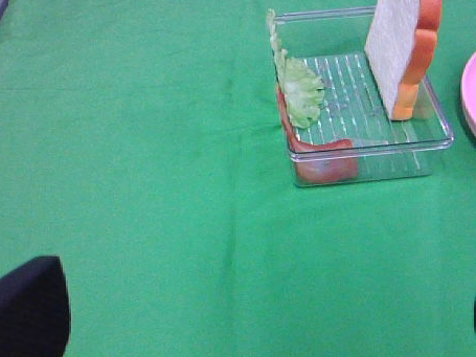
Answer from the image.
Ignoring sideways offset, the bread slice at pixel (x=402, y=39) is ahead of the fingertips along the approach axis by 34.4 cm.
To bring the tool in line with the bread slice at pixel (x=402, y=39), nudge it right.
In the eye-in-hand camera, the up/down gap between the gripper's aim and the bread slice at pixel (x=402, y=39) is 0.6 cm up.
